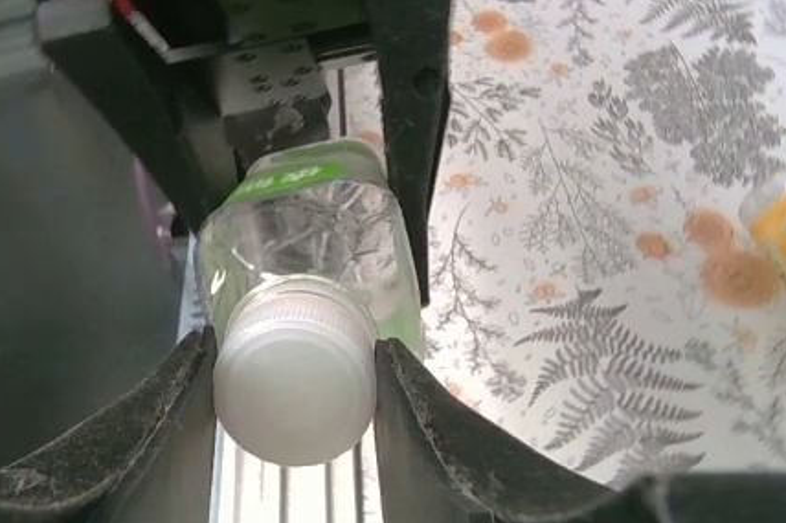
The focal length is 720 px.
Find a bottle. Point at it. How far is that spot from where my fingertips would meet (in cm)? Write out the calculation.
Where the fingertips would meet: pixel (298, 350), depth ≈ 14.9 cm
Bottle: pixel (305, 259), depth ≈ 17.6 cm
Ahead = object depth - fingertip depth = 17.6 - 14.9 = 2.7 cm
Right of the fingertips ≈ 0.2 cm
Down from the fingertips ≈ -1.9 cm
Total distance = sqrt(ahead^2 + right^2 + down^2) = sqrt(2.7^2 + 0.2^2 + (-1.9)^2) = 3.3 cm
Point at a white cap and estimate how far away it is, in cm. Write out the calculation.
Position in the image: (292, 375)
Opposite edges: (295, 281), (295, 465)
Apparent size = 465 - 281 = 184 px
Actual size ≈ 3.5 cm
Distance = focal length * actual size / apparent size = 720 * 3.5 / 184 = 13.7 cm
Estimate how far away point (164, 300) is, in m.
0.570
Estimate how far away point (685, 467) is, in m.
0.411
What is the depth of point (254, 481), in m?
0.467
